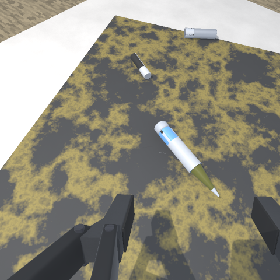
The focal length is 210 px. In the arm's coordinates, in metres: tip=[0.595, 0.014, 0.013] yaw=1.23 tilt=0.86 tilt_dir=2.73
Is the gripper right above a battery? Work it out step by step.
Battery: pixel (141, 66)
Going straight down, the gripper lands at: (180, 221)
Error right in the picture ≈ -0.050 m
Error up in the picture ≈ 0.191 m
Picture right, in the arm's axes = (cos(yaw), sin(yaw)) = (cos(1.23), sin(1.23)) = (0.334, 0.942)
Picture up, in the arm's axes = (-sin(yaw), cos(yaw)) = (-0.942, 0.334)
Move = error right · picture right + error up · picture up = -0.050 · (0.334, 0.942) + 0.191 · (-0.942, 0.334) = (-0.197, 0.017) m
New position = tip + move = (0.595, 0.014) + (-0.197, 0.017) = (0.398, 0.031) m
Distance to move = √((-0.197)² + 0.017²) = 0.198 m
Lined up (within 0.02 m)? 0.198 ≥ 0.02, so no
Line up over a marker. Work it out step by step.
Marker: pixel (184, 154)
Going straight down, the gripper lands at: (180, 221)
Error right in the picture ≈ 0.004 m
Error up in the picture ≈ 0.061 m
Picture right, in the arm's axes = (cos(yaw), sin(yaw)) = (cos(1.23), sin(1.23)) = (0.334, 0.942)
Picture up, in the arm's axes = (-sin(yaw), cos(yaw)) = (-0.942, 0.334)
Move = error right · picture right + error up · picture up = 0.004 · (0.334, 0.942) + 0.061 · (-0.942, 0.334) = (-0.056, 0.024) m
New position = tip + move = (0.595, 0.014) + (-0.056, 0.024) = (0.539, 0.038) m
Distance to move = √((-0.056)² + 0.024²) = 0.061 m
Lined up before the move (within 0.02 m)? 0.061 ≥ 0.02, so no
